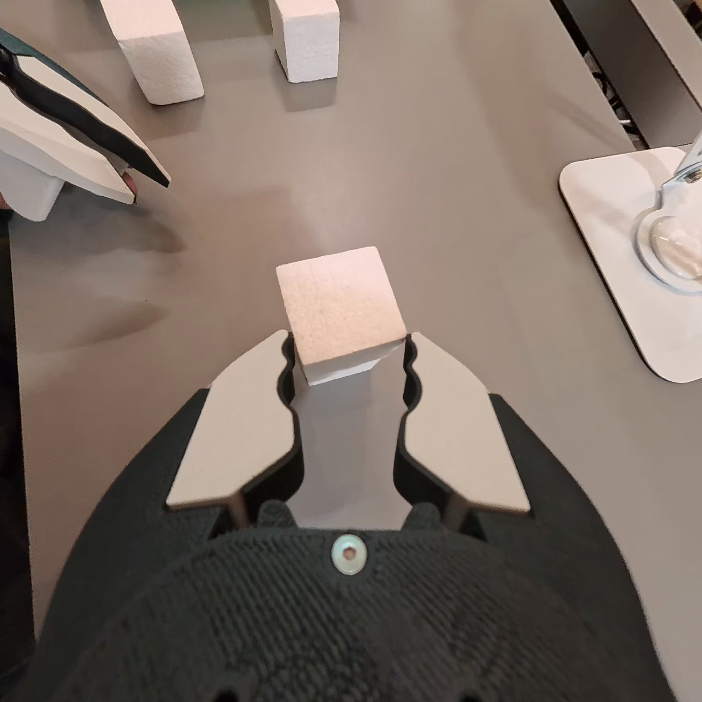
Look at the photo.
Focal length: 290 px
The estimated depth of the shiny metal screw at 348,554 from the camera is 5 cm.
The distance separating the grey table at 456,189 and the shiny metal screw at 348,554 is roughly 31 cm.
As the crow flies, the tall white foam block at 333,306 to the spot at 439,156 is 24 cm.
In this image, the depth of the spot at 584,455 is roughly 23 cm.
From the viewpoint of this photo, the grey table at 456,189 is 28 cm away.
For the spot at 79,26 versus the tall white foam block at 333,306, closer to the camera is the tall white foam block at 333,306.
